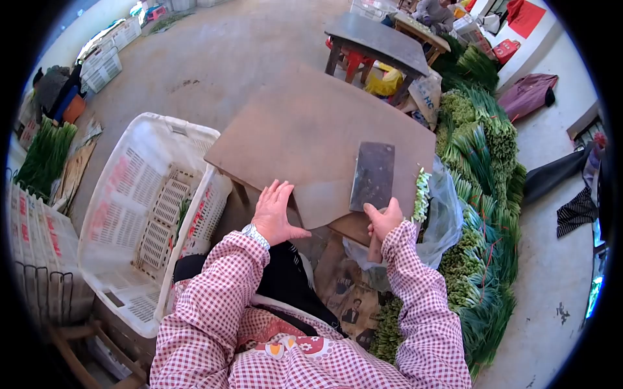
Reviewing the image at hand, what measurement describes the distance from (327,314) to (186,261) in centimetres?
35.8

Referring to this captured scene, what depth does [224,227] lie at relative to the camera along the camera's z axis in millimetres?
786

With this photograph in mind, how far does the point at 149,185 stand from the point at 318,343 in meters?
0.95

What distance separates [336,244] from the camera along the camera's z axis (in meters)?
0.84

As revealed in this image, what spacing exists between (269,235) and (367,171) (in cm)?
26.9

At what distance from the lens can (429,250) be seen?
62.8 centimetres

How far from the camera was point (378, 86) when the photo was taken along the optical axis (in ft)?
3.61

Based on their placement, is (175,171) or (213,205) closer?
(213,205)

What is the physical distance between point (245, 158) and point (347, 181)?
25.3 centimetres

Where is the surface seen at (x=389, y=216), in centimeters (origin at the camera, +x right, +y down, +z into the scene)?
(16.5, 4.2, 38.8)

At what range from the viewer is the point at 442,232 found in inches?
26.42

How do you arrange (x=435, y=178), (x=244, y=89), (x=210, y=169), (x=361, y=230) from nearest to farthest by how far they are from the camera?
(x=361, y=230), (x=210, y=169), (x=435, y=178), (x=244, y=89)

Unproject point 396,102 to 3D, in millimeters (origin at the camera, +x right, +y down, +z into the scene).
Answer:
(529, -569, 1036)

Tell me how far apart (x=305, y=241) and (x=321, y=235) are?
0.08 m

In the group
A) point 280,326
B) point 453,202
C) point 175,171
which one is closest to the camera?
point 280,326

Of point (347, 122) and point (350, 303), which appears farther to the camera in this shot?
point (350, 303)

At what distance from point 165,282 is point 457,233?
36.67 inches

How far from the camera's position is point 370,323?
739mm

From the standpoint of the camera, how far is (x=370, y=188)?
447 millimetres

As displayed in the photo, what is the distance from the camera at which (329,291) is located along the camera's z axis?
770 mm

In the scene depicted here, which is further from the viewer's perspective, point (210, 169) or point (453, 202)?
point (453, 202)

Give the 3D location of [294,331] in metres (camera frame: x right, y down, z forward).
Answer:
(-0.029, 0.256, 0.312)

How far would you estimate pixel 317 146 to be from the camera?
49.5 centimetres
